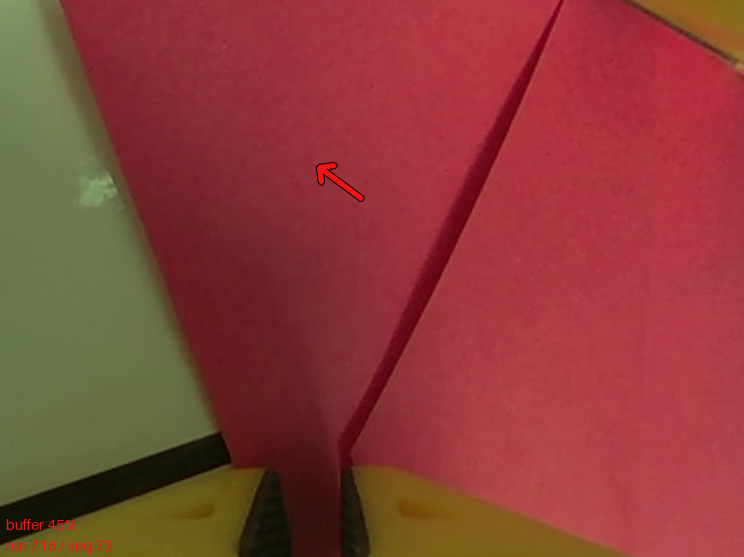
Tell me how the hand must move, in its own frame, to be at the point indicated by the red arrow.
Roughly 0.1 centimetres right, 3.6 centimetres up and 1.5 centimetres forward.

